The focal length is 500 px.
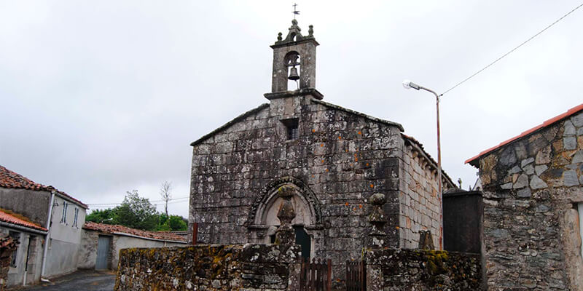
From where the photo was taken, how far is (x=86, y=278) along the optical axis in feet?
72.8

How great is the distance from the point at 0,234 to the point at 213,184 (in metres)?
8.07

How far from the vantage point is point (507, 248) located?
7.11m

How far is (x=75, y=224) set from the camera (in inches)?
985

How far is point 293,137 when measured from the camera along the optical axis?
14008 mm

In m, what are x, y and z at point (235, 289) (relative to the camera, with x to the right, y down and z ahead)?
(-0.81, 2.10, 7.26)

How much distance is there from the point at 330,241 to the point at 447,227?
364 cm

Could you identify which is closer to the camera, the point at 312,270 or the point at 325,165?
the point at 312,270

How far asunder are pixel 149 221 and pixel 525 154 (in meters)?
38.8

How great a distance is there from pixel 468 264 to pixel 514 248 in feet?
3.62

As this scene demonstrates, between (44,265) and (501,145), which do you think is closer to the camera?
(501,145)

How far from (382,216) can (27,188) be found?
1838 cm

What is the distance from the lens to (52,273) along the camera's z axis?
21.7 meters

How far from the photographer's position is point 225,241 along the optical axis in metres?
13.9

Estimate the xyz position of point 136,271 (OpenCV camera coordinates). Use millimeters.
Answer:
(-3109, 2538, 10016)

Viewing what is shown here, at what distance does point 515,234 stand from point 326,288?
2.80m

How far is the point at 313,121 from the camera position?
13.5m

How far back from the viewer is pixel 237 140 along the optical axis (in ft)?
47.5

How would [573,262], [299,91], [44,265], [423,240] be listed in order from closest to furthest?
[573,262] < [423,240] < [299,91] < [44,265]

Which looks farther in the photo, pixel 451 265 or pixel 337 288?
pixel 337 288

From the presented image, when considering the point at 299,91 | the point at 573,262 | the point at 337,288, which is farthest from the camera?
the point at 299,91

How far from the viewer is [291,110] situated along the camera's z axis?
13.9 m

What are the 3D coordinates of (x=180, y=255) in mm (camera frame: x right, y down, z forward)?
(-1855, 1843, 8328)
